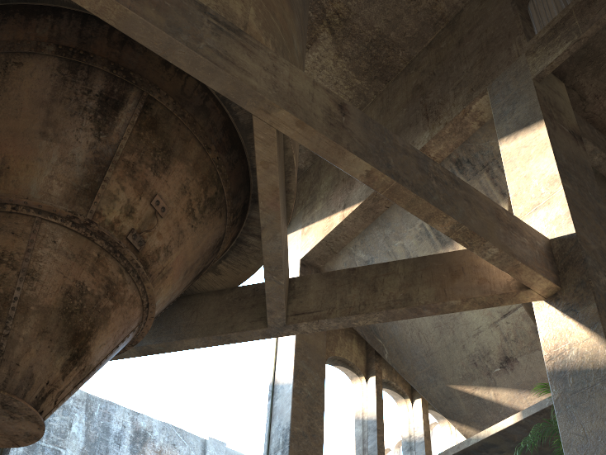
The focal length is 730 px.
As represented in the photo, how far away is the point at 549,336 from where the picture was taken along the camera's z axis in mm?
6575

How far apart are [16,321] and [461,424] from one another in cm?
724

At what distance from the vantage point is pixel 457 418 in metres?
10.4

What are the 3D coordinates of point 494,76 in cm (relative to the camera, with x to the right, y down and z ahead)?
(240, -188, 960)

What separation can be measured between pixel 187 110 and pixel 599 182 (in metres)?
6.71

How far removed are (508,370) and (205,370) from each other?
63.0 feet

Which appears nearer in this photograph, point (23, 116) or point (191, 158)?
point (23, 116)

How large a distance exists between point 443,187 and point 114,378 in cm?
2109

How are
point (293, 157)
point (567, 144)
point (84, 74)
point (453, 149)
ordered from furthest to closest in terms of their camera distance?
point (453, 149)
point (567, 144)
point (293, 157)
point (84, 74)

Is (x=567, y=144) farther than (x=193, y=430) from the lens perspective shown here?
No

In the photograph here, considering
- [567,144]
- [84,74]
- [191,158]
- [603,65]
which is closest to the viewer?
[84,74]

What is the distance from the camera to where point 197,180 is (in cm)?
611

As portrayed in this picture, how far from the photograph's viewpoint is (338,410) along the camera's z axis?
96.6 feet

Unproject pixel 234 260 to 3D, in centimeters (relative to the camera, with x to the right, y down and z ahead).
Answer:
(-71, 35, 759)

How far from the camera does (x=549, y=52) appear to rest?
883 centimetres

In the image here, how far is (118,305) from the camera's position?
550 centimetres

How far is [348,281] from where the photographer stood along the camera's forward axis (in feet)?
24.5

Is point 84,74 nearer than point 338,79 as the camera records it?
Yes

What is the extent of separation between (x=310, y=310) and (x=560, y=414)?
255 centimetres

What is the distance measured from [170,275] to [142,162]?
0.98 metres

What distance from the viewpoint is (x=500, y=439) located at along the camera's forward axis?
948 cm

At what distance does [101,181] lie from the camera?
546 centimetres

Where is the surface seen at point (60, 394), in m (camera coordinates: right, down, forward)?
(-1.78, 1.21, 5.15)
